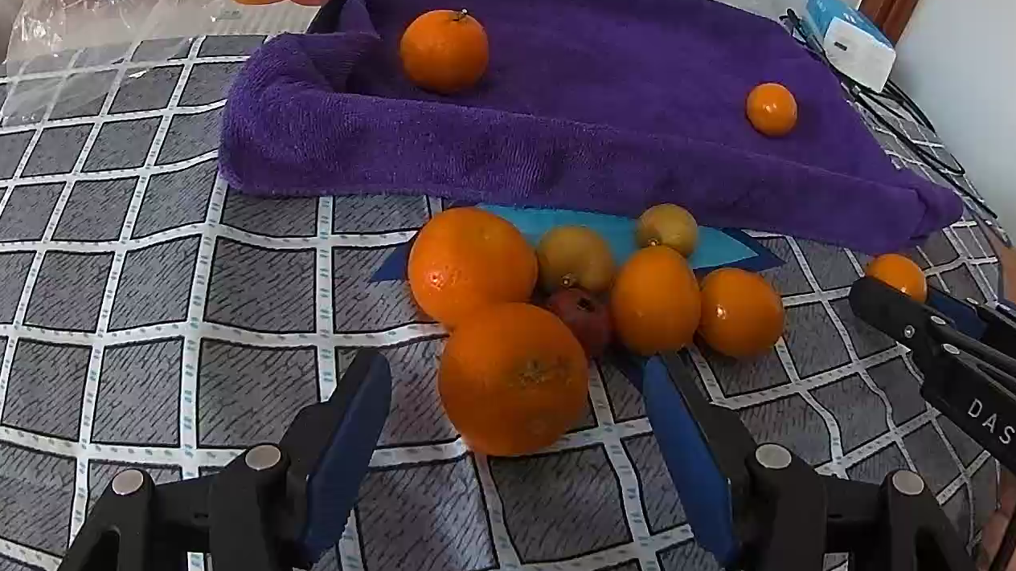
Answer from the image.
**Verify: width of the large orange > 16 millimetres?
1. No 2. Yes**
2

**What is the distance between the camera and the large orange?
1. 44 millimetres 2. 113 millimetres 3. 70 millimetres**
2

